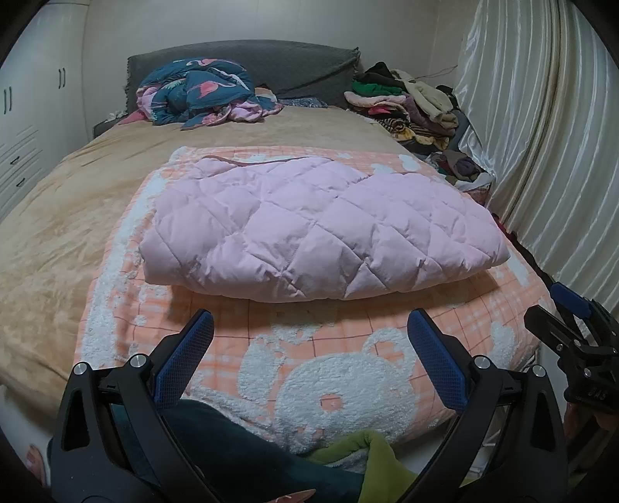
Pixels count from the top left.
In this image, the depth of point x=325, y=400 is roughly 22 centimetres.
The distance of point x=368, y=130 from point x=305, y=94 is about 92 centimetres.
The depth at point x=452, y=279 is 32 centimetres.
Between point x=325, y=400 and point x=298, y=342, the distance is 8 centimetres.
Out of point x=291, y=167 and point x=298, y=342, closest to the camera is point x=298, y=342.
From the lens, point x=195, y=357 is about 9 centimetres away.
Measured from the camera, point x=305, y=94 is 178 centimetres away.
The estimated depth of point x=368, y=130 from the camera is 125 centimetres.
